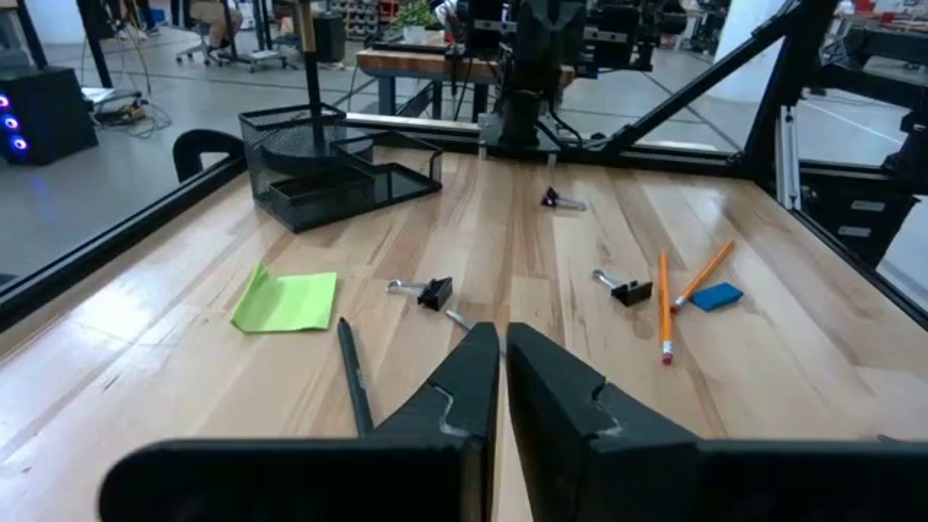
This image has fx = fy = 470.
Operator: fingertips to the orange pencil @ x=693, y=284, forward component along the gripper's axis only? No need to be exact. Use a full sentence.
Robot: The remaining forward travel before the fingers are even with the orange pencil @ x=693, y=284 is 31 cm.
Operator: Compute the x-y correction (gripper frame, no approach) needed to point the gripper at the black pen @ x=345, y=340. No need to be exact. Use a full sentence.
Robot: Aligning the claw with the black pen @ x=345, y=340 in the gripper's own frame takes 10 cm left and 12 cm down.
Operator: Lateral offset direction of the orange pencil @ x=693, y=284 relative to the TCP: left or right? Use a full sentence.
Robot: To grasp the orange pencil @ x=693, y=284, the jaws have to slide right.
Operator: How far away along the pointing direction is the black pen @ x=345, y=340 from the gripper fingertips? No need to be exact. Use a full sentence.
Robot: The forward offset of the black pen @ x=345, y=340 from the gripper's fingertips along the tool axis is 21 cm.
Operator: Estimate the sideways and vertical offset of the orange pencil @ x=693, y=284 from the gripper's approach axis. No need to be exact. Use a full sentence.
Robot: The alignment correction needed for the orange pencil @ x=693, y=284 in the end effector's frame is 20 cm right and 11 cm down.
